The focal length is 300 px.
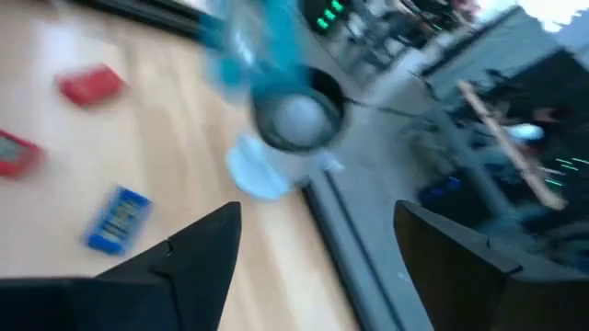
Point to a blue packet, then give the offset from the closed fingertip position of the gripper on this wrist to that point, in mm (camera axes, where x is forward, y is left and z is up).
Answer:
(118,219), offset (183, 184, -36)

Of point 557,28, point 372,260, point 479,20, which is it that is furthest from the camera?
point 479,20

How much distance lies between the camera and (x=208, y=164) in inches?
16.32

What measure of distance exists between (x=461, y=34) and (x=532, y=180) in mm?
2859

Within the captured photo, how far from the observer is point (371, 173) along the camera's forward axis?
2574mm

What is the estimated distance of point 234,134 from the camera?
477 mm

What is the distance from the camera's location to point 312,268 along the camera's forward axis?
0.433 metres

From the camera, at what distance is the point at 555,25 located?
3.349 m

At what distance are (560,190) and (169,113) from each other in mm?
3090

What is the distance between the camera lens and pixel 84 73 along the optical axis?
35.0 cm

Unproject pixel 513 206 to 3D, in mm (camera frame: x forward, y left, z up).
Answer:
(2475, -1846, -354)

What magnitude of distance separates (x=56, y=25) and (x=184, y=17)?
0.685ft

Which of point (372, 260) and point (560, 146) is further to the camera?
point (560, 146)

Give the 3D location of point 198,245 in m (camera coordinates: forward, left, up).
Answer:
(0.071, 0.023, -0.019)

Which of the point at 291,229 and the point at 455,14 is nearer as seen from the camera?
the point at 291,229

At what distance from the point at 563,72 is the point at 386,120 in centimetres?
157.0

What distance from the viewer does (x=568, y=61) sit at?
2580mm

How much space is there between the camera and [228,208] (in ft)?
0.323
